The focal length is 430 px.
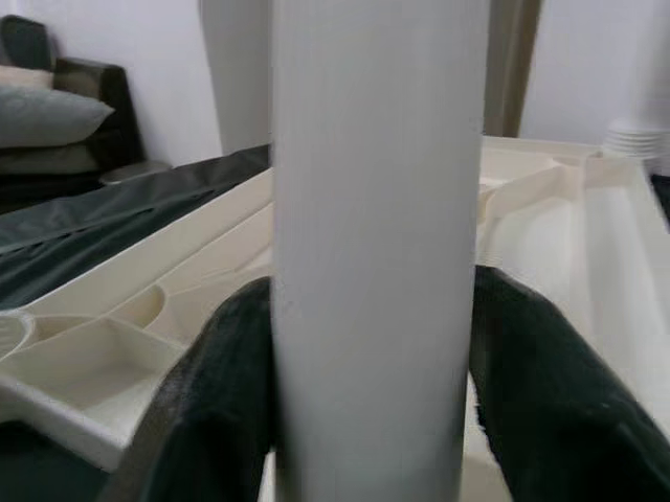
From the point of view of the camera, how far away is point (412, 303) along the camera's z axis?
0.067 metres

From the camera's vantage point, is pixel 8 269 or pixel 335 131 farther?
pixel 8 269

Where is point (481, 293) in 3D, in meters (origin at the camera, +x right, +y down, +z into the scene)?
(0.027, 0.009, 0.078)

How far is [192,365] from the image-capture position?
0.212ft

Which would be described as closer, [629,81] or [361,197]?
[361,197]

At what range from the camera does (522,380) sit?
0.064 m

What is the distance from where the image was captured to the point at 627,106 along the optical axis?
413mm

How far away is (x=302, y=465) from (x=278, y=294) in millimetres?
29

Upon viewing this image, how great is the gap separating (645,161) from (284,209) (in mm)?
448

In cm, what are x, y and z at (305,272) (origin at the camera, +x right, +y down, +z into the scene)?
(-0.5, 0.4, 6.9)

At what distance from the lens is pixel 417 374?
69 mm

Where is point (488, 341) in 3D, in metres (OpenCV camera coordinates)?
(0.026, 0.016, 0.072)

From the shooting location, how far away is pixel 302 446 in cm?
7.1

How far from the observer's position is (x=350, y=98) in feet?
0.210

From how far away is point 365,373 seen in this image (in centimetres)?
6.7

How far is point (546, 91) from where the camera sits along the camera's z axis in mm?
472

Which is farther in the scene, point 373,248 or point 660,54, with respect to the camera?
point 660,54

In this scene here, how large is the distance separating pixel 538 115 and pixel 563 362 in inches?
19.23

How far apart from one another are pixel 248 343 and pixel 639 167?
1.491ft
